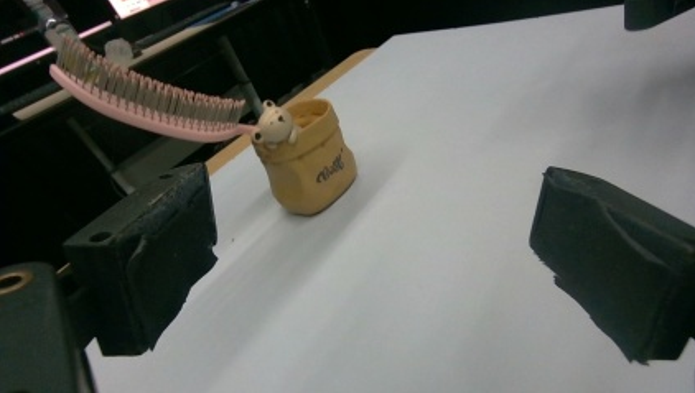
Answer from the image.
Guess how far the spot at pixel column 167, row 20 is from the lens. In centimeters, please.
About 156.3 cm

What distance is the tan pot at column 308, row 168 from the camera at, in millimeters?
About 301 mm

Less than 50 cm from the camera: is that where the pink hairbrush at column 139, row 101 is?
Yes

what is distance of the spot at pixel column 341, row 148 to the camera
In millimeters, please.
About 323 mm

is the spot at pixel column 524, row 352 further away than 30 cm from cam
No

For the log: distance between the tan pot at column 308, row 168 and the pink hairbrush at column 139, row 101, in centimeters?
About 13.0 cm

